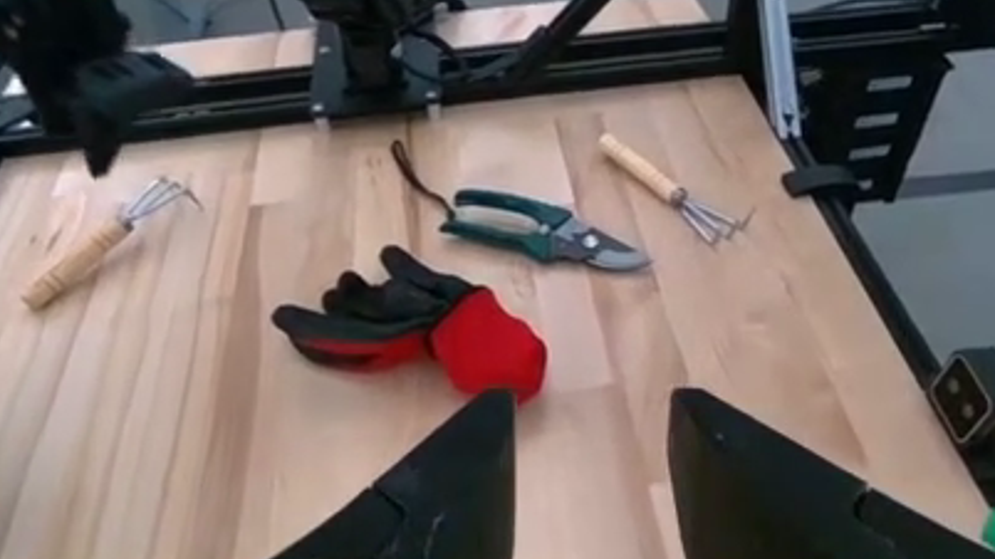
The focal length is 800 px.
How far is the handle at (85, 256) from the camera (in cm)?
60.3
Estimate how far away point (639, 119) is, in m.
0.76
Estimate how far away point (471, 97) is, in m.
0.79
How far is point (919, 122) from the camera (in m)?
0.86
